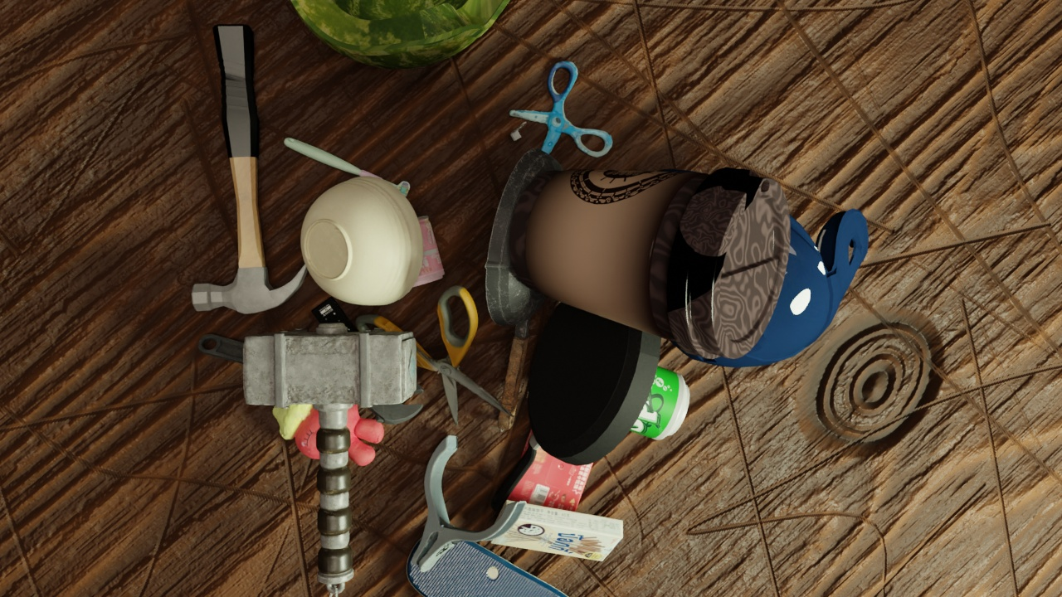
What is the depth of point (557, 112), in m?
0.939
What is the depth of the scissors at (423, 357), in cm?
88.7
